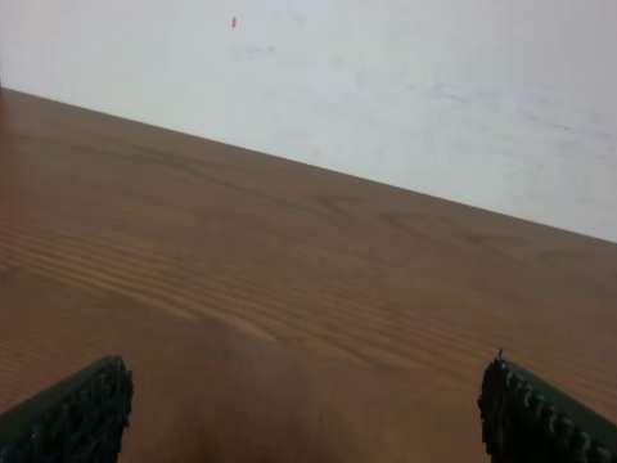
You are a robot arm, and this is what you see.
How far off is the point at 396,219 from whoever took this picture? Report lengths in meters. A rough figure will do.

roughly 0.53 m

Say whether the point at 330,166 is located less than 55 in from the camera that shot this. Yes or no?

yes

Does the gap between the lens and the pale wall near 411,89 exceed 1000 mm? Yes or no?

no

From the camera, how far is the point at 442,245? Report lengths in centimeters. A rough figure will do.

roughly 50 cm

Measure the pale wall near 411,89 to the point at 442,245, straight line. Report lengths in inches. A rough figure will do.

roughly 8 in

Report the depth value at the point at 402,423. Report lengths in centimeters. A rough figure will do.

roughly 28 cm

